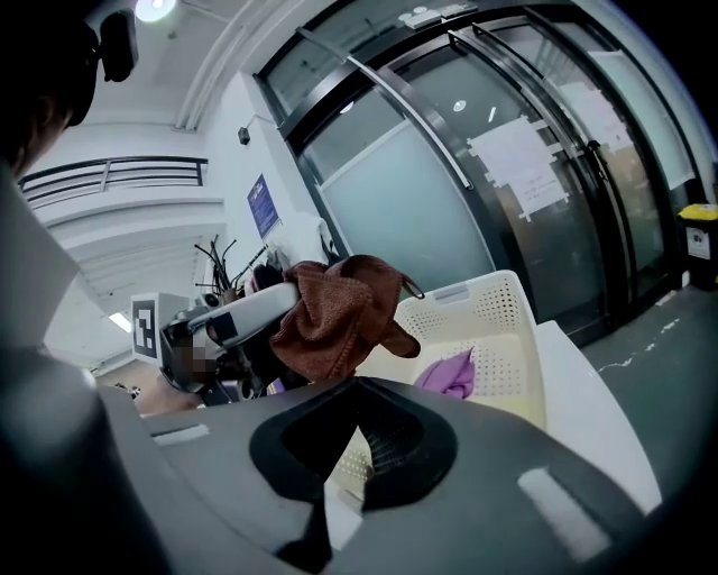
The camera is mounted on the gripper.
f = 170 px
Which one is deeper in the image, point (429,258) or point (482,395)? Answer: Point (429,258).
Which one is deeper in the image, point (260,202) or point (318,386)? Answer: Point (260,202).
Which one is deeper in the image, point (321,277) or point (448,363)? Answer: Point (448,363).
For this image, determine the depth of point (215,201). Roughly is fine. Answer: Approximately 1520 mm.
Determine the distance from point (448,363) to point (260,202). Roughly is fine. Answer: Approximately 1569 mm.
